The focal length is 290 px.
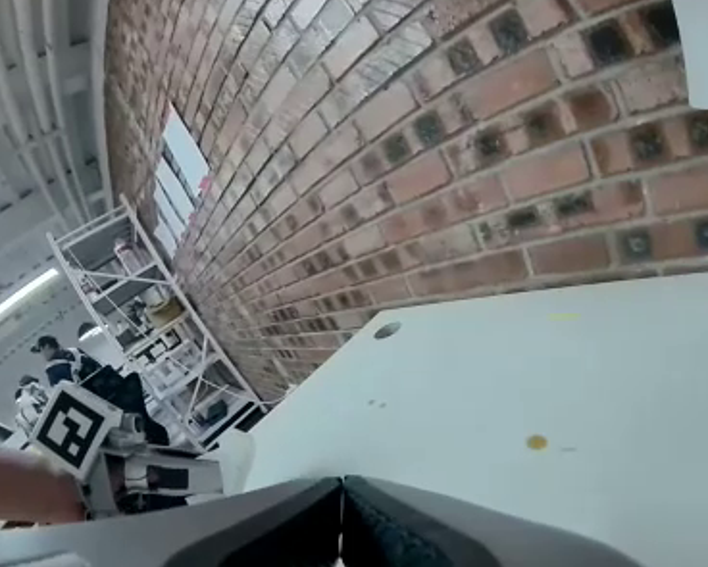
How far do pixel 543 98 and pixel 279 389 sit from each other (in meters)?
1.723

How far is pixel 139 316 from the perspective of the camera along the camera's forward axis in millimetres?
1879

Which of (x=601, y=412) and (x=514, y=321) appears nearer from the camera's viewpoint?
(x=601, y=412)

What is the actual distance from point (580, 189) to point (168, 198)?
5.118 feet

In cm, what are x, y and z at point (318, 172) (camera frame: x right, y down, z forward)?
(-7.4, -24.0, 61.1)

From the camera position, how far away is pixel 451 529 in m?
0.057

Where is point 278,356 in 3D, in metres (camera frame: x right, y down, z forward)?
(-0.373, 0.353, 1.352)

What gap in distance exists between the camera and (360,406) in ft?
1.211

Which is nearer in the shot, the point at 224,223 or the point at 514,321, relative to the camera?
the point at 514,321

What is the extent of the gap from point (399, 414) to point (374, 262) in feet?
1.235

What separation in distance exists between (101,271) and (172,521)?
9.283ft

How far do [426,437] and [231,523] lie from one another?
251mm

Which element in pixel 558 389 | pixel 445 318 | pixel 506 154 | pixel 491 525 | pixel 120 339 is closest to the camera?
pixel 491 525

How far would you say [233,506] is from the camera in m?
0.065

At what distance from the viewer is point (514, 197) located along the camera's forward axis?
1.277ft

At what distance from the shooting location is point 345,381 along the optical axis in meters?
0.456

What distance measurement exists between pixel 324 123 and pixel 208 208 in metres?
0.696

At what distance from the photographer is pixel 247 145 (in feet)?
2.331

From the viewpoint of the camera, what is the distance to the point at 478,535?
5.3 centimetres

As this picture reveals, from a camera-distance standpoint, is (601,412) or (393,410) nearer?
(601,412)

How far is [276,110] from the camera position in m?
0.593

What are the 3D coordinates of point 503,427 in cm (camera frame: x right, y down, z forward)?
(13.9, 12.7, 22.7)

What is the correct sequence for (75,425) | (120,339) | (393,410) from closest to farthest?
(75,425)
(393,410)
(120,339)
